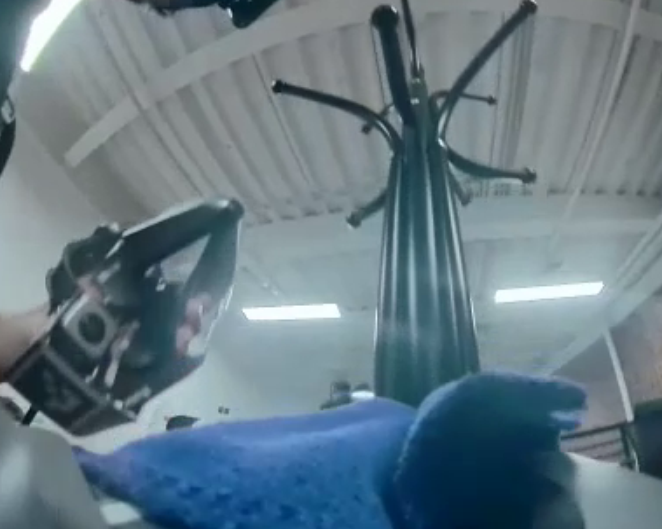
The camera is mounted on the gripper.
Operator: So how far away from us is the spot at pixel 238,395 in this picture in feet? Tell me briefly.
Robot: 12.7 feet, roughly.
Operator: Of the spot at pixel 500,236 and the spot at pixel 435,184, which sits deeper in the scene? Tell me briefly.
Robot: The spot at pixel 500,236, by depth.
Operator: dist the spot at pixel 324,281 to the spot at pixel 435,184 in feet? Tell me briefly.
Robot: It's about 11.2 feet.
